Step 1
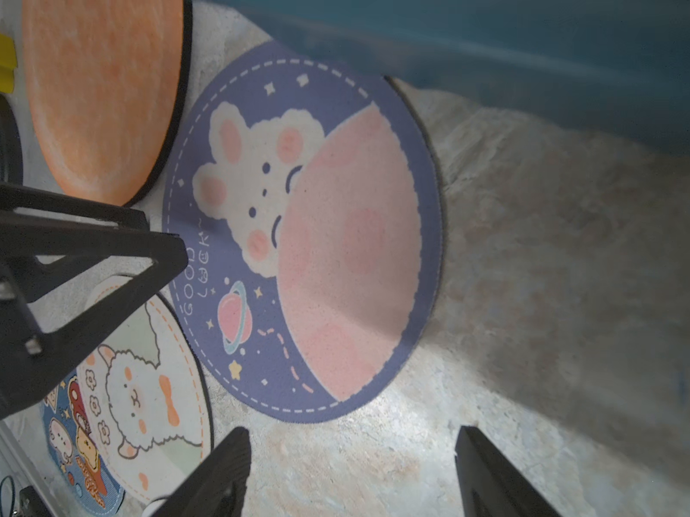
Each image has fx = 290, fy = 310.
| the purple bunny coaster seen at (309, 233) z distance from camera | 14.7 cm |
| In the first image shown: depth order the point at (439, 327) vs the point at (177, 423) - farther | The point at (177, 423) |
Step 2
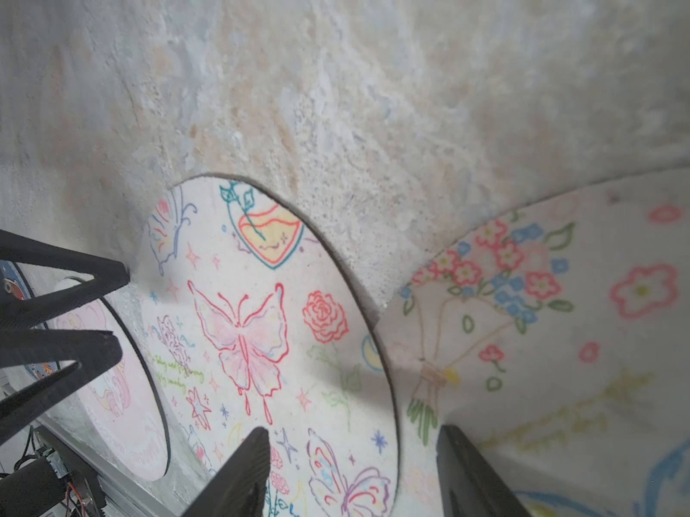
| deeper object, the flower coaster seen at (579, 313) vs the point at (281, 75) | The point at (281, 75) |
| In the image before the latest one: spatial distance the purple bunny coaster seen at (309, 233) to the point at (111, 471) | 31.1 cm |
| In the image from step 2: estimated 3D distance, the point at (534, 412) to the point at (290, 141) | 10.7 cm |
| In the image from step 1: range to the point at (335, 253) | 14.1 cm |
